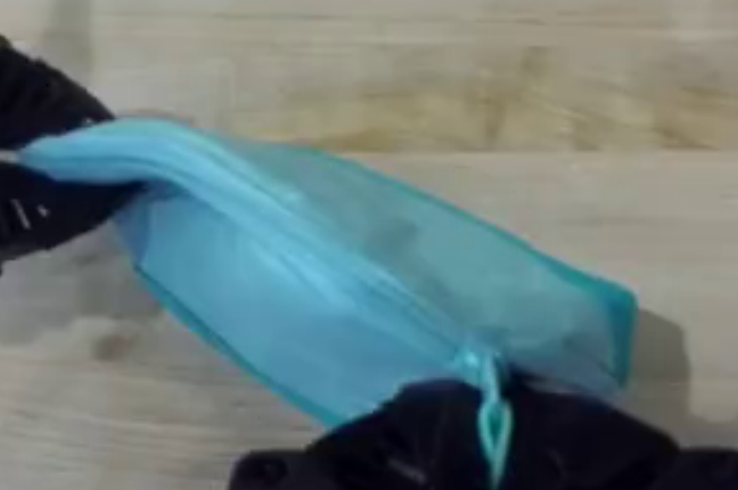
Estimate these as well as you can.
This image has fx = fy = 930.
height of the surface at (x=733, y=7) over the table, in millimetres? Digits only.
0
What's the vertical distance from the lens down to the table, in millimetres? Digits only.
354
